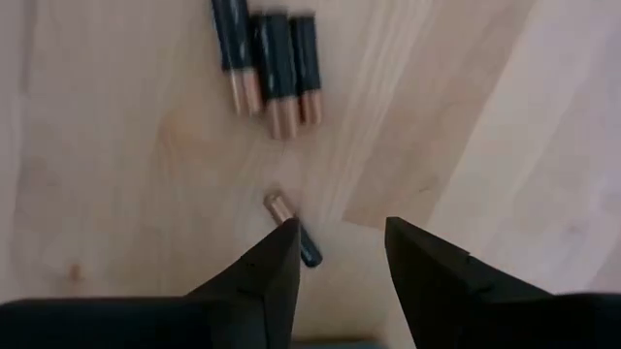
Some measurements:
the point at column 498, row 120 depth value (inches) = 6.2
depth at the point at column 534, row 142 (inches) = 6.6
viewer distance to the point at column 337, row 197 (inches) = 6.2
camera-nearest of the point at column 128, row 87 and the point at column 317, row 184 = point at column 128, row 87
